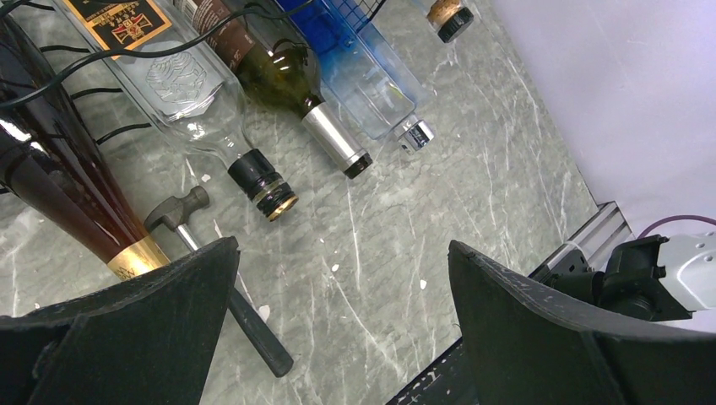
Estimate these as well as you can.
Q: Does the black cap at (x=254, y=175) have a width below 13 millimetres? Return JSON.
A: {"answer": false}
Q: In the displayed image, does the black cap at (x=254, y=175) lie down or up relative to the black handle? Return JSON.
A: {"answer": "up"}
